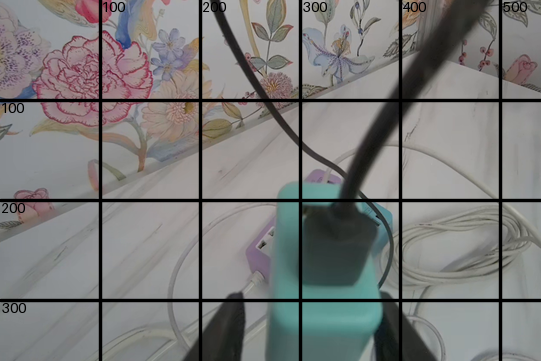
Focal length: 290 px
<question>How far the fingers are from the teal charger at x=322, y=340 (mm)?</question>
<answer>19 mm</answer>
